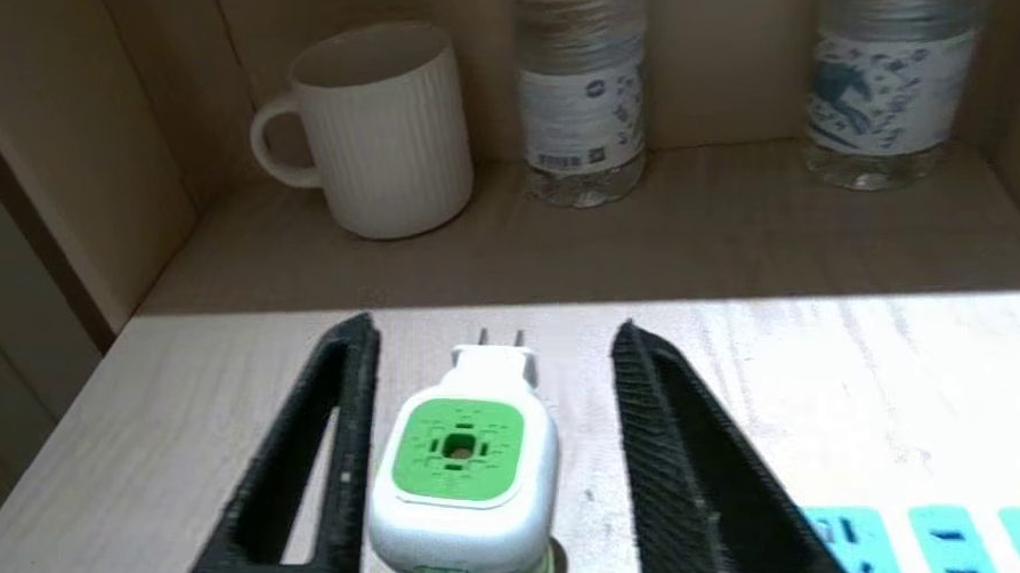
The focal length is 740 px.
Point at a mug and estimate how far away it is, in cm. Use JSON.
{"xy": [372, 96], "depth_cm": 37.6}
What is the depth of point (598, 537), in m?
0.27
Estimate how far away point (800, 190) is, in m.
0.41
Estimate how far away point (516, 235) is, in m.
0.42
